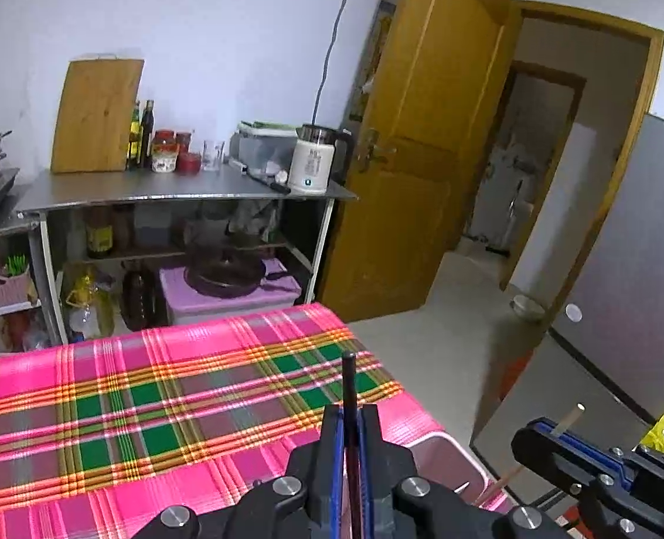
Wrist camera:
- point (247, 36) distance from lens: 1.26 m
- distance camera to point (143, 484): 0.28 m
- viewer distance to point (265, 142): 1.33 m
